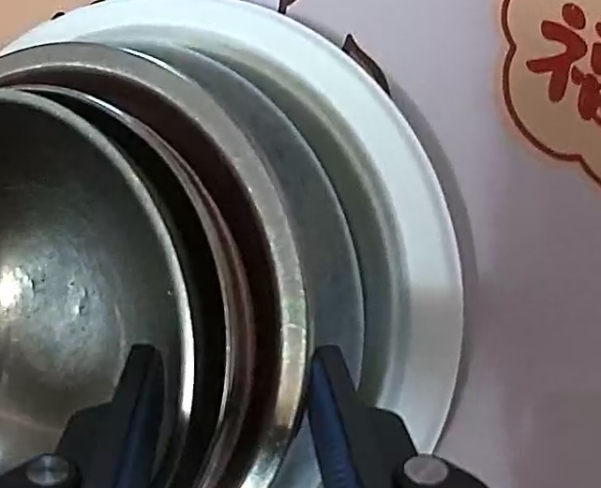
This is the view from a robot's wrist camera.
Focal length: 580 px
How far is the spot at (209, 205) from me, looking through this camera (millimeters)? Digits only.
112
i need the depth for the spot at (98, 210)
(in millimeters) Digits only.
119
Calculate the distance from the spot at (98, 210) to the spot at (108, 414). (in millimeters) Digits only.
48
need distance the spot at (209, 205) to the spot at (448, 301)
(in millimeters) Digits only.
82
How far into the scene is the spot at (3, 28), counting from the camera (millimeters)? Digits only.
225
